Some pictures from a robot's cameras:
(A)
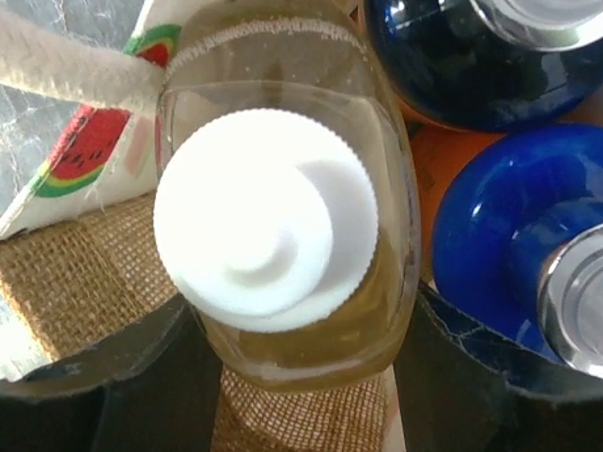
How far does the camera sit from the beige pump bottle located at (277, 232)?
Around 7.5 cm.
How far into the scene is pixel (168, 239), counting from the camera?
7.9 cm or so.
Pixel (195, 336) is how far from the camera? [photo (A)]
Looks like 10.2 cm.
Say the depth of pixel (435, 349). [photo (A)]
About 8.9 cm.
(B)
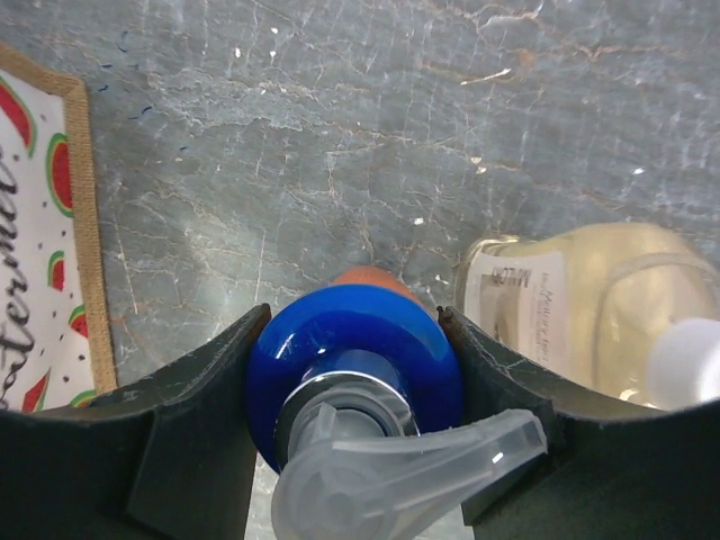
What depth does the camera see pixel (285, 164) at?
The camera is 27.1 cm from pixel (285, 164).
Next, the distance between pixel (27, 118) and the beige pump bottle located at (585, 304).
About 26.9 cm apart.
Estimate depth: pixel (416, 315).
The depth is 11.4 cm.
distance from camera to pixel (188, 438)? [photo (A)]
9.4 cm from the camera.
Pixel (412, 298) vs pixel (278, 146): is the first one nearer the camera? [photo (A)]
No.
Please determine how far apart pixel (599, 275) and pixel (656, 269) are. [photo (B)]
I'd say 1.6 cm.
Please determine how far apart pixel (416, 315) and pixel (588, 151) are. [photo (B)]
I get 23.5 cm.
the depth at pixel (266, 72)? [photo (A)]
Its depth is about 9.4 cm.
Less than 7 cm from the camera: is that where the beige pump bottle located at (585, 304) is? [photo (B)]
No.
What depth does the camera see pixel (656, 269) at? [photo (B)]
That's 13.8 cm.
